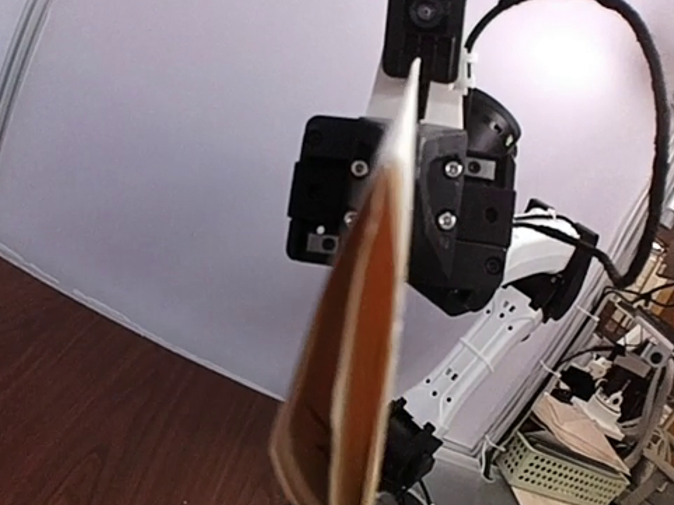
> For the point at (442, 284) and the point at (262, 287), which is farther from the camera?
The point at (262, 287)
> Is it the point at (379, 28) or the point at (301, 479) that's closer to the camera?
The point at (301, 479)
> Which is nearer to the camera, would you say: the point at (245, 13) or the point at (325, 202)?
The point at (325, 202)
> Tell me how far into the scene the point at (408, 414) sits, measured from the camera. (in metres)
0.511 metres
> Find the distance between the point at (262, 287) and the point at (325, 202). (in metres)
0.514 metres
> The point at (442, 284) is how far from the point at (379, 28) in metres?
0.545 metres
